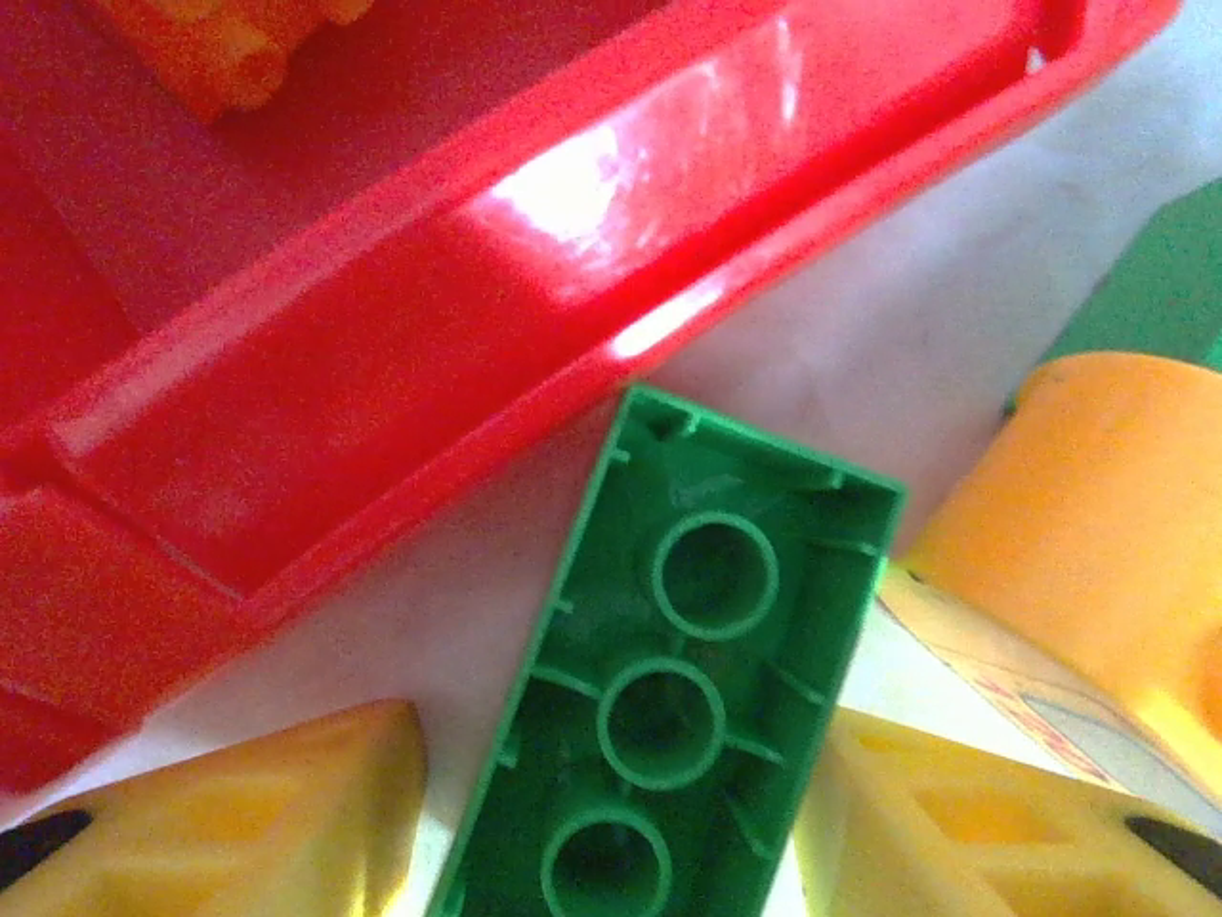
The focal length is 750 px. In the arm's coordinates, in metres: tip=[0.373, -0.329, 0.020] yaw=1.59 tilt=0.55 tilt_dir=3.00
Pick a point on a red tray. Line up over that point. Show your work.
Red tray: pixel (291, 319)
Spot straight below the gripper: (604, 739)
Gap right in the image ≈ -0.026 m
Gap up in the image ≈ 0.041 m
Image right, in the arm's axes = (cos(yaw), sin(yaw)) = (cos(1.59), sin(1.59)) = (-0.019, 1.000)
Image up, in the arm's axes = (-sin(yaw), cos(yaw)) = (-1.000, -0.019)
Move = gap right × image right + gap up × image up = -0.026 × (-0.019, 1.000) + 0.041 × (-1.000, -0.019) = (-0.041, -0.027) m
Goal = tip + move = (0.373, -0.329) + (-0.041, -0.027) = (0.332, -0.356) m
Distance to move = √((-0.041)² + (-0.027)²) = 0.049 m
Already lined up (within 0.02 m)? 0.049 ≥ 0.02, so no
